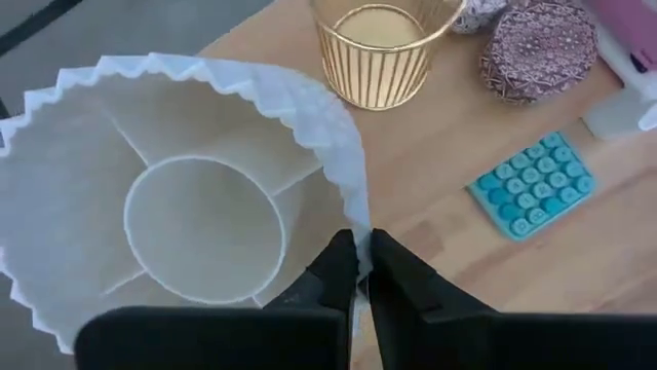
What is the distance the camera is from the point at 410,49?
0.168 metres

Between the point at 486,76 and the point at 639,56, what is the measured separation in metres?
0.102

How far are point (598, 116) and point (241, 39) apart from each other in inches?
14.99

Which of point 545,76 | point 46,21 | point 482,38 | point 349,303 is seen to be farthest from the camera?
point 46,21

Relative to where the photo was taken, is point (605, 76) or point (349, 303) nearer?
point (349, 303)

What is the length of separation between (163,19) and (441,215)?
121.8 cm

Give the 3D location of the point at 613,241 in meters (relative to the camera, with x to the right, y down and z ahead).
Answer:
(0.317, 0.059, 0.370)

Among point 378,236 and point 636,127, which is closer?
point 378,236

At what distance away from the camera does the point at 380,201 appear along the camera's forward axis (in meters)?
0.253

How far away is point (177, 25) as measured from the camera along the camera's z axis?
114.4 cm

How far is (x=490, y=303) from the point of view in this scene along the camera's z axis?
0.383 meters

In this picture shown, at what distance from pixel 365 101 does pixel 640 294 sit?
390 millimetres

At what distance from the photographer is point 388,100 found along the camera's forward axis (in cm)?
23.2

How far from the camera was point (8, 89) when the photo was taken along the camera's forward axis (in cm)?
119.6

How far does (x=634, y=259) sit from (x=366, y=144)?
0.351 meters

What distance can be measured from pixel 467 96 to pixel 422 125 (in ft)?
0.130

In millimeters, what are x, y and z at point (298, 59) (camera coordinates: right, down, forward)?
(-27, -103, 264)

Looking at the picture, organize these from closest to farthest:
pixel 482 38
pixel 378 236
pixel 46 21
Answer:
1. pixel 378 236
2. pixel 482 38
3. pixel 46 21

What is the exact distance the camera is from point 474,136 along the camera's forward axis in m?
0.247

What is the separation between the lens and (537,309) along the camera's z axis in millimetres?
377

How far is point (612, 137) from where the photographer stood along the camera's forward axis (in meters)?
0.366

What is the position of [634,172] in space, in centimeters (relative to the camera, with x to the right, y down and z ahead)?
(34.0, -1.8, 36.9)

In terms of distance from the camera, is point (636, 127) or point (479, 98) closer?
point (479, 98)
